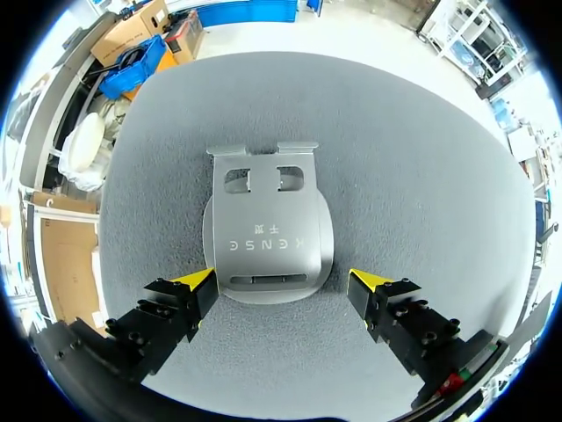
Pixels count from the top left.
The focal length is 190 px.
Question: What's the range from the camera to pixel <300, 266>, in inches?
Answer: 3.8in

Question: what is distance of the metal phone stand seen at <266, 232> to the camera
Measure in inches.
Answer: 3.8in

Question: What is the distance between the camera and pixel <294, 140>, in inches?
Answer: 4.8in

Question: depth check: pixel <263, 113> beyond pixel <249, 165>? (Y/N)
Answer: Y

Question: Tell me how far into the scene pixel <140, 169> sits, measured from the camera. Measure in inches.
Answer: 4.5in

Question: Is the separation between pixel <182, 171> and the camera under 10in? (Y/N)
Answer: Y

Question: From the camera, how far is pixel <166, 77>, in inches?
Answer: 5.0in

Question: Let me check the distance from pixel <300, 266> to the metal phone stand seen at <266, 232>. Measure in inches.
Answer: 1.0in

